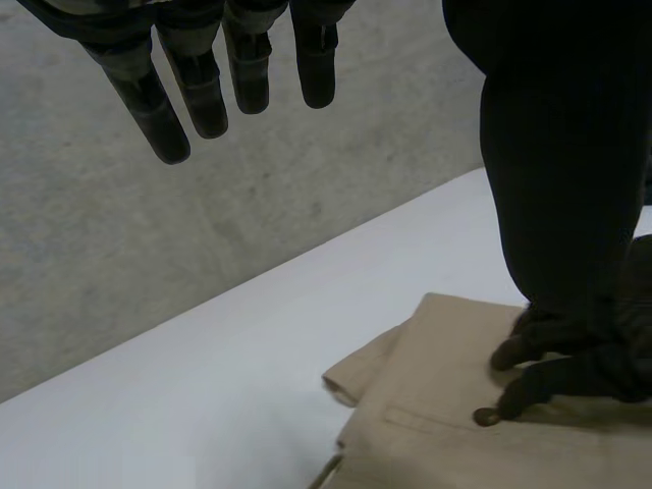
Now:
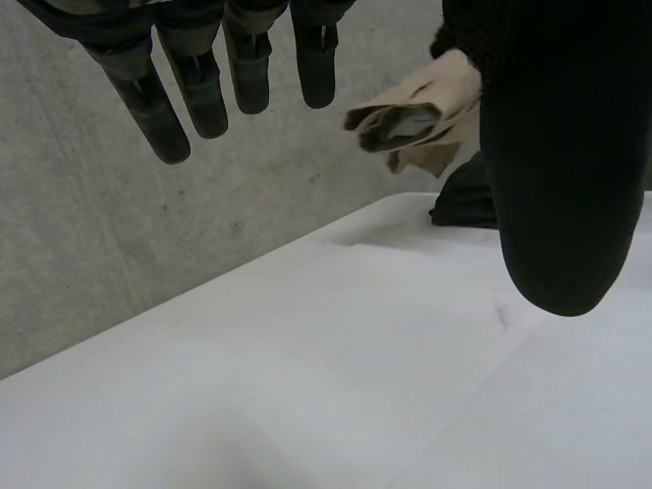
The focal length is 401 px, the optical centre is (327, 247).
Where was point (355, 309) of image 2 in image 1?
[435, 288]
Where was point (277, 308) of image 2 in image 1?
[358, 286]
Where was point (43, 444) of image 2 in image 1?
[162, 398]
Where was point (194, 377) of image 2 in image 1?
[283, 348]
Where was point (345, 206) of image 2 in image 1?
[423, 184]
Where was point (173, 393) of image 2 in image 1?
[266, 361]
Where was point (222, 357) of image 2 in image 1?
[308, 330]
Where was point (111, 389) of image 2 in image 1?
[212, 355]
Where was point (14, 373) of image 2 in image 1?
[132, 337]
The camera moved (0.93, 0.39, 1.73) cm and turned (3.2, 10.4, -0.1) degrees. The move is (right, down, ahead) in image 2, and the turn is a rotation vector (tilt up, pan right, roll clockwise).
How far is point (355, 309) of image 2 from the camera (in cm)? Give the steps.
Match in image 1: (435, 288)
Lens distortion: small
Without the rotation = (435, 288) rotated by (-3.2, -10.4, 0.1) degrees = (360, 309)
Disparity in x = 360 - 355 = 5 px, too small to triangulate
Depth ≈ 49.2 cm
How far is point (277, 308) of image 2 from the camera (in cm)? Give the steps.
Match in image 1: (358, 286)
Lens distortion: small
Without the rotation = (358, 286) rotated by (-3.2, -10.4, 0.1) degrees = (285, 309)
Disparity in x = 285 - 277 = 8 px, too small to triangulate
Depth ≈ 54.8 cm
